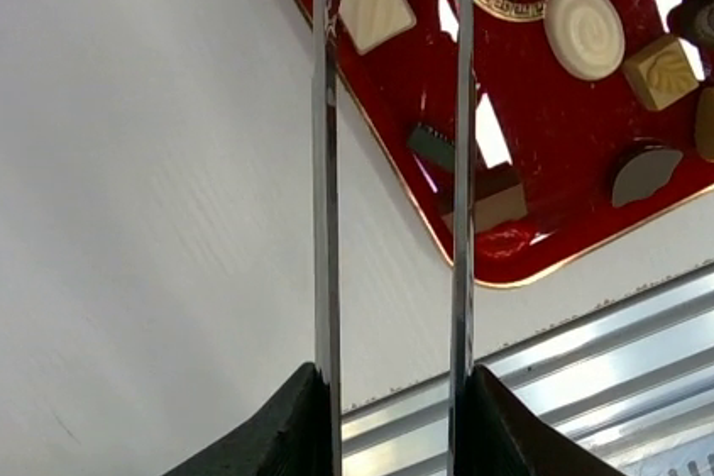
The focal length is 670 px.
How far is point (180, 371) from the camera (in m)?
0.326
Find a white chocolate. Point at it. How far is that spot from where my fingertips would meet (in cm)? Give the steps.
Where the fingertips would meet: pixel (392, 387), depth ≈ 14.9 cm
White chocolate: pixel (584, 29), depth ≈ 25.1 cm
Forward = object depth − fingertip depth = 25.1 − 14.9 = 10.2 cm
Right of the fingertips ≈ 7.1 cm
Down from the fingertips ≈ -12.3 cm
Distance = √(forward² + right² + down²) = √(10.2² + 7.1² + (-12.3)²) = 17.5 cm
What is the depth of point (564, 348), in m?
0.324
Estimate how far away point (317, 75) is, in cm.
25.9
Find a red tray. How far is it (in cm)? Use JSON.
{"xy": [569, 127], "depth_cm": 27.7}
